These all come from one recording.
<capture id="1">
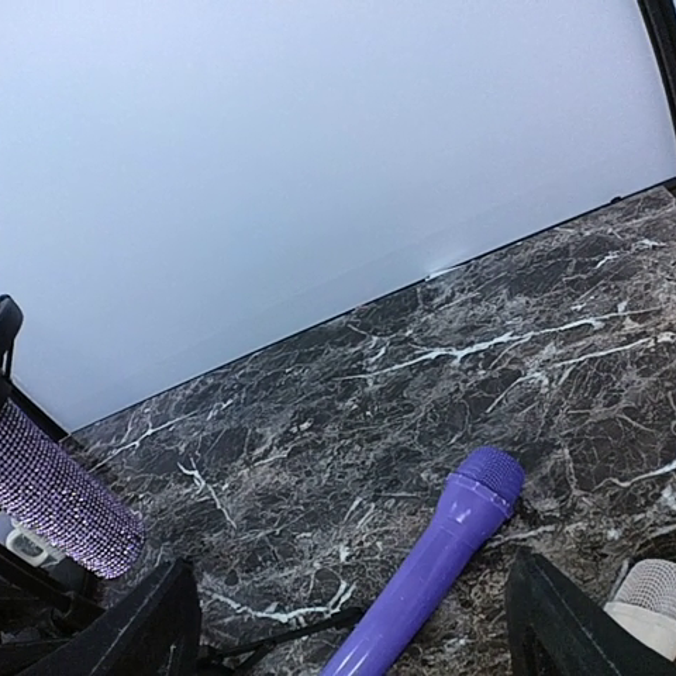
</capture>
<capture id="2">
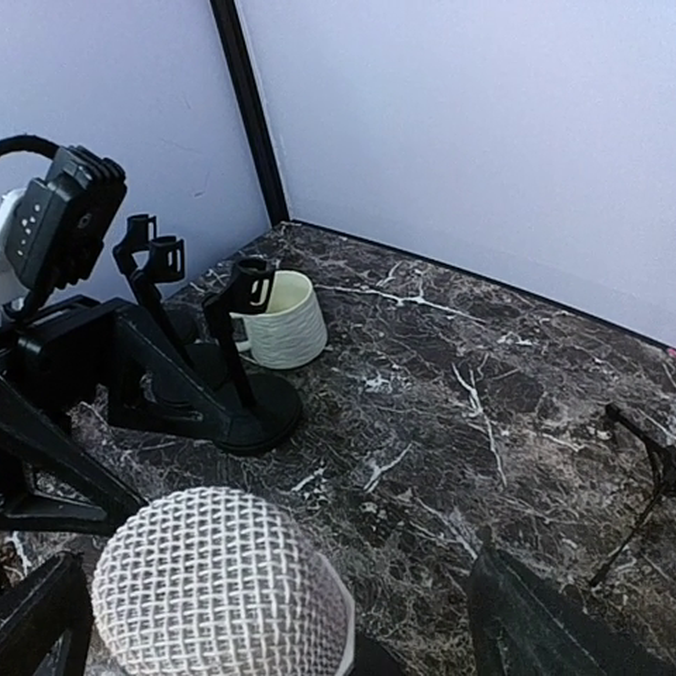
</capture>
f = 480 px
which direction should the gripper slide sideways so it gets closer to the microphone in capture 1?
right
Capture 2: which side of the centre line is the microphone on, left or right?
left
